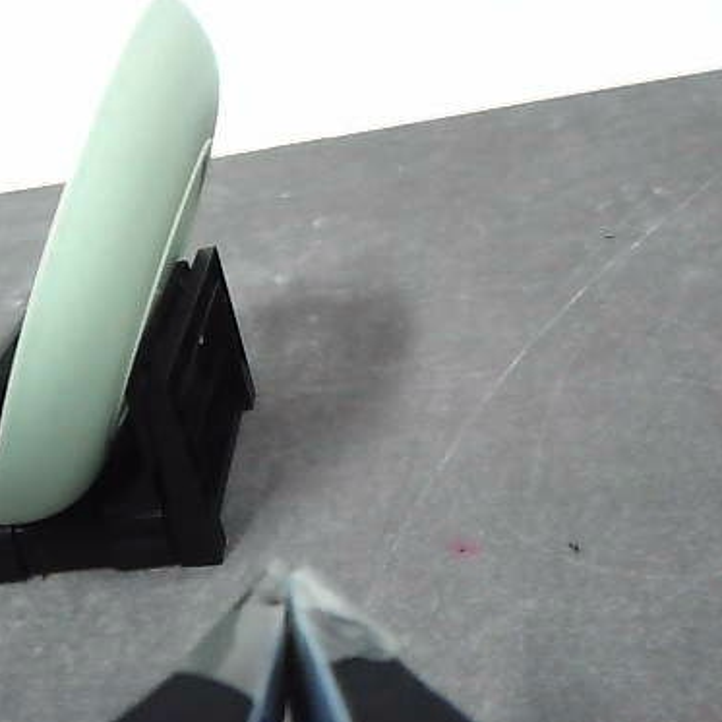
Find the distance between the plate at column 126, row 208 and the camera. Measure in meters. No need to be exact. 0.24
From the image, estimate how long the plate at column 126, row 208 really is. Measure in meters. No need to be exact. 0.18
